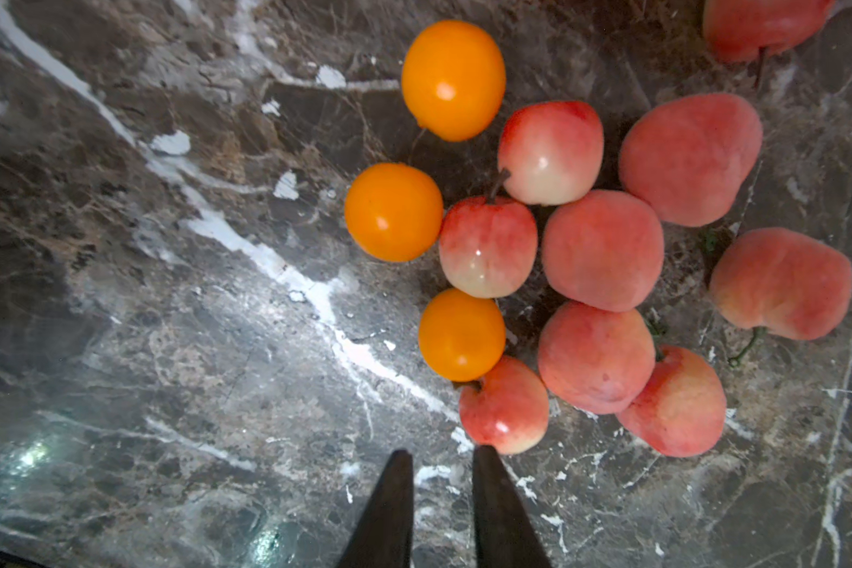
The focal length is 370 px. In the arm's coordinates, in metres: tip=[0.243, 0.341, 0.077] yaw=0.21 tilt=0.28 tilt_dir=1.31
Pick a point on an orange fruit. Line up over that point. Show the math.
Orange fruit: at (453, 74)
Going straight down, the gripper lands at: (425, 352)
Gap right in the picture ≈ 0.006 m
Gap up in the picture ≈ 0.097 m
Picture right, in the arm's axes = (cos(yaw), sin(yaw)) = (cos(0.21), sin(0.21)) = (0.978, 0.208)
Picture up, in the arm's axes = (-sin(yaw), cos(yaw)) = (-0.208, 0.978)
Move = gap right × picture right + gap up × picture up = 0.006 × (0.978, 0.208) + 0.097 × (-0.208, 0.978) = (-0.014, 0.096) m
Target = tip + move = (0.243, 0.341) + (-0.014, 0.096) = (0.229, 0.437) m
Distance to move = √((-0.014)² + 0.096²) = 0.097 m
Lined up already (within 0.02 m)? 0.097 ≥ 0.02, so no
